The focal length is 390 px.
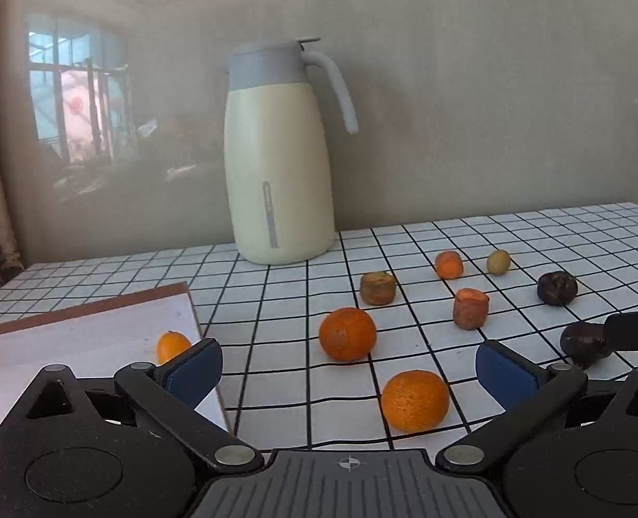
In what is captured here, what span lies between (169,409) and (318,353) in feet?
0.758

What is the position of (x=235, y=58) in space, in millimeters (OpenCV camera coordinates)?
(-104, -237, 415)

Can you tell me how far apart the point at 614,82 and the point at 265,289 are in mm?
707

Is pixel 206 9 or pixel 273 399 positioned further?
pixel 206 9

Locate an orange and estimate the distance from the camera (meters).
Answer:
(415, 399), 0.202 meters

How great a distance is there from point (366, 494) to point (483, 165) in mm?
612

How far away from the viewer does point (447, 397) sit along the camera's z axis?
20.8 cm

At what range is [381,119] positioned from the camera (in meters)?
0.554

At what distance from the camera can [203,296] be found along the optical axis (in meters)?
0.421

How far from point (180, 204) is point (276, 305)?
30.6cm

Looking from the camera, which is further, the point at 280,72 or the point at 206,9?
the point at 206,9

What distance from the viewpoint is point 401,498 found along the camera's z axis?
51mm

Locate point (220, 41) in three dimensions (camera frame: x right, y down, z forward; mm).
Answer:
(-155, -324, 510)

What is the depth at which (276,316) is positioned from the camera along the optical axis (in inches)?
14.35

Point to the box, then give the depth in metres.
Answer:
(89,337), 0.314 metres

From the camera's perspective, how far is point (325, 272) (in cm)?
45.0

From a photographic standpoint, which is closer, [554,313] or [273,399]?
[273,399]

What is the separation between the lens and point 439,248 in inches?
18.76

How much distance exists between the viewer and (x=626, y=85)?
51.6 centimetres
